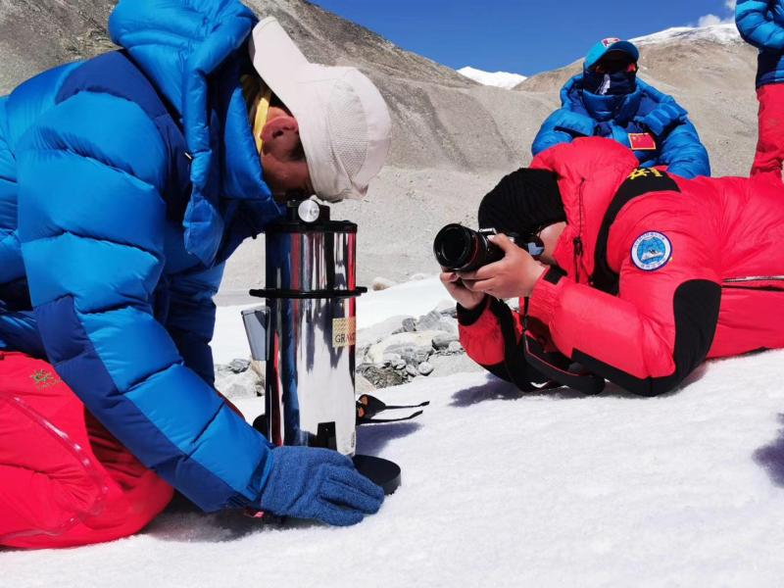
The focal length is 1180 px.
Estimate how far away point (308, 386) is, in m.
1.88
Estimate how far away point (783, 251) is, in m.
2.26
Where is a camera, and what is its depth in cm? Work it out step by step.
Location: (465, 248)
Edge pixels: (433, 248), (514, 240)
Apparent span = √((514 − 433)² + (248 − 240)²) = 81 px
Actual span ≈ 14.2 cm
Depth = focal length × actual span / apparent span = 1180 × 14.2 / 81 = 206.9 cm
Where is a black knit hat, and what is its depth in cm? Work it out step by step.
Location: (522, 203)
Edge pixels: (479, 217), (560, 191)
Apparent span = √((560 − 479)² + (217 − 191)²) = 85 px
Actual span ≈ 16.3 cm
Depth = focal length × actual span / apparent span = 1180 × 16.3 / 85 = 226.3 cm
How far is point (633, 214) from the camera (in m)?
2.17
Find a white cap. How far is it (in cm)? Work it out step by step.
Location: (326, 113)
Edge pixels: (262, 21), (369, 181)
Apparent span = √((369 − 262)² + (181 − 21)²) = 192 px
Actual span ≈ 28.7 cm
Depth = focal length × actual span / apparent span = 1180 × 28.7 / 192 = 176.4 cm
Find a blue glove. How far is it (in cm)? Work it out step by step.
Location: (318, 487)
Edge pixels: (269, 475), (383, 501)
Apparent span = √((383 − 269)² + (501 − 475)²) = 117 px
Actual span ≈ 16.7 cm
Depth = focal length × actual span / apparent span = 1180 × 16.7 / 117 = 168.4 cm
